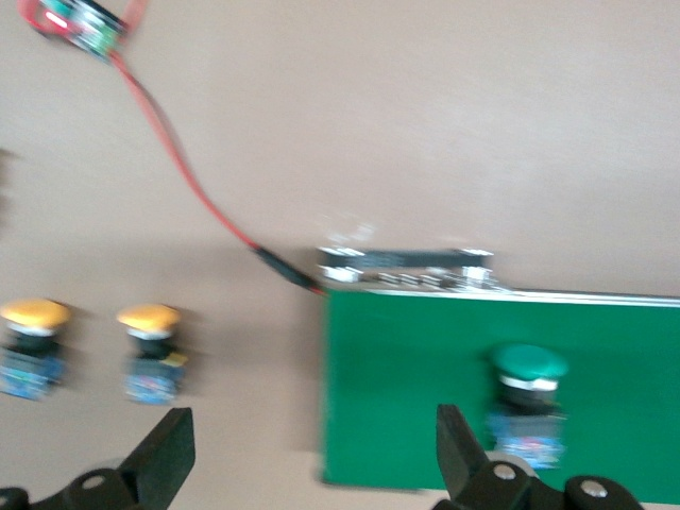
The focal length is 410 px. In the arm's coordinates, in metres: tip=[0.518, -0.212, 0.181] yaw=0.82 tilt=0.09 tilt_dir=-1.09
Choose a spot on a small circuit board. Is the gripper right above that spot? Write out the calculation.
Small circuit board: pixel (80, 28)
Where the gripper would land: (334, 317)
Gap right in the image ≈ -0.194 m
Gap up in the image ≈ 0.213 m
Image right, in the arm's axes = (cos(yaw), sin(yaw)) = (cos(0.82), sin(0.82)) = (0.682, 0.731)
Image up, in the arm's axes = (-sin(yaw), cos(yaw)) = (-0.731, 0.682)
Move = gap right * image right + gap up * image up = -0.194 * (0.682, 0.731) + 0.213 * (-0.731, 0.682) = (-0.288, 0.003) m
Target = tip + move = (0.518, -0.212) + (-0.288, 0.003) = (0.230, -0.209) m
Length of the move = sqrt((-0.288)^2 + 0.003^2) = 0.288 m
Lined up (within 0.02 m)? 0.288 >= 0.02, so no
